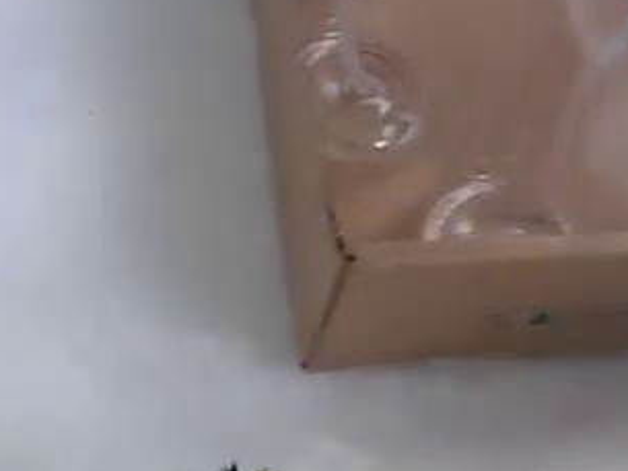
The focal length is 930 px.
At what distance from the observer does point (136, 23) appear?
0.24m

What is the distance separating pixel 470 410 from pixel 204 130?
0.09 m

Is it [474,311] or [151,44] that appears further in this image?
[151,44]

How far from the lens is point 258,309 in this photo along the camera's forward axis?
0.21 metres

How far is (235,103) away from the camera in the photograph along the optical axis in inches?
9.23

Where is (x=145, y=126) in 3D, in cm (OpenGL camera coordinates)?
(-4.0, 2.6, -22.7)

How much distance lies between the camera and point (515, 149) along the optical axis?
23.5 cm

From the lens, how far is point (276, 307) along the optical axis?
207mm

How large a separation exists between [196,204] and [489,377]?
3.05 inches

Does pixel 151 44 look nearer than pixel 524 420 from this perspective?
No

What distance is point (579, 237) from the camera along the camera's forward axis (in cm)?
16.3

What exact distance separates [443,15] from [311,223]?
10.1cm

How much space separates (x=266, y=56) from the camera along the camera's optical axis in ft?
0.74

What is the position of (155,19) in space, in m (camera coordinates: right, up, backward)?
(-0.040, 0.055, -0.245)

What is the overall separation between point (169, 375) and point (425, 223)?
71 millimetres

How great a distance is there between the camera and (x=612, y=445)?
19.6cm

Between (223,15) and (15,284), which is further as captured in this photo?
(223,15)

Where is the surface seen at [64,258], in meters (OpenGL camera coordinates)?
(-0.055, -0.005, -0.206)

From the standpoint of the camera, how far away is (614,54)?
15.3 cm

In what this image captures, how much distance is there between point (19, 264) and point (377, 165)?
0.284 ft

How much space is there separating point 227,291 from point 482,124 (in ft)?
0.26
